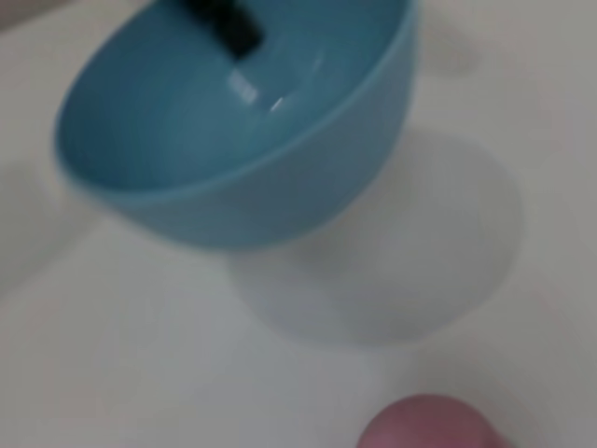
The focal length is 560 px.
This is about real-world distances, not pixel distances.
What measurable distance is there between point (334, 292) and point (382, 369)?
0.05 m

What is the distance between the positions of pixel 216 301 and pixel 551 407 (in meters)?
0.16

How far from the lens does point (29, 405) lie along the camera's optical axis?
27.8 cm

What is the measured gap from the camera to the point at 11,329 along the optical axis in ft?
1.03

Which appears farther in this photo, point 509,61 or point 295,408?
point 509,61

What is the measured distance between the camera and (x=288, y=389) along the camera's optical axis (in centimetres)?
24.8

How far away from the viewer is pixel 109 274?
0.33m

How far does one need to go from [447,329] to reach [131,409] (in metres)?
0.15

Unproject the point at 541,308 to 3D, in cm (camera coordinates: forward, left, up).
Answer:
(25.0, -10.4, -3.6)

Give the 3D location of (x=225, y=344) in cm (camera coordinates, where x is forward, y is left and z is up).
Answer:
(27.3, 3.8, -5.8)

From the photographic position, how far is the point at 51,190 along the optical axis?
383 millimetres

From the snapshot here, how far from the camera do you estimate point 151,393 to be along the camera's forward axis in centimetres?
26.5

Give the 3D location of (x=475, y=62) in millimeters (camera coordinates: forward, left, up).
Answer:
(360, -108, 103)

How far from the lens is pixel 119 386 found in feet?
0.89

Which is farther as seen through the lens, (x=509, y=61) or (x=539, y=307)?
(x=509, y=61)

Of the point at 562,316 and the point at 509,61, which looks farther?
the point at 509,61

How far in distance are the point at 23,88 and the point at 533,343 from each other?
438mm

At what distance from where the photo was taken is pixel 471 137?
318 mm

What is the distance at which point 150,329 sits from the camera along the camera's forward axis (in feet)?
0.95

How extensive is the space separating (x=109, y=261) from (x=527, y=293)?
22.7 cm

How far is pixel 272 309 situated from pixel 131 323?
77 mm
